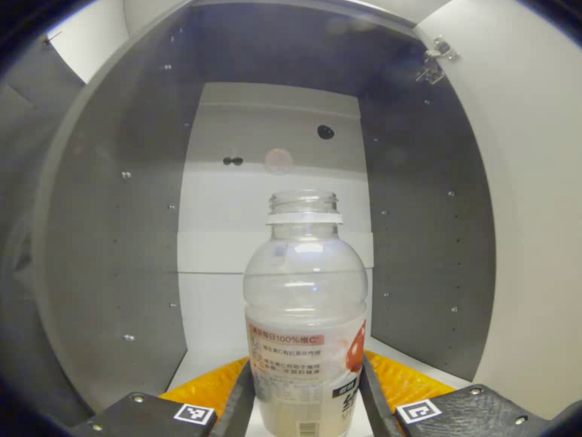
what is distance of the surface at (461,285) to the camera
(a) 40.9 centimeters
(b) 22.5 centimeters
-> (b)
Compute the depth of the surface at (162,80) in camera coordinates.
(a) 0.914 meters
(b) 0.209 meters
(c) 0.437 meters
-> (b)
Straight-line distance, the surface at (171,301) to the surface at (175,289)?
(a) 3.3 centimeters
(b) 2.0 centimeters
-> (a)
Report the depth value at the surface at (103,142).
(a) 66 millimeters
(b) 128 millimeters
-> (b)
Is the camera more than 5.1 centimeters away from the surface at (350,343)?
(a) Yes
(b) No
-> (a)
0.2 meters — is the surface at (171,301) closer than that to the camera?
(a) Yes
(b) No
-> (b)
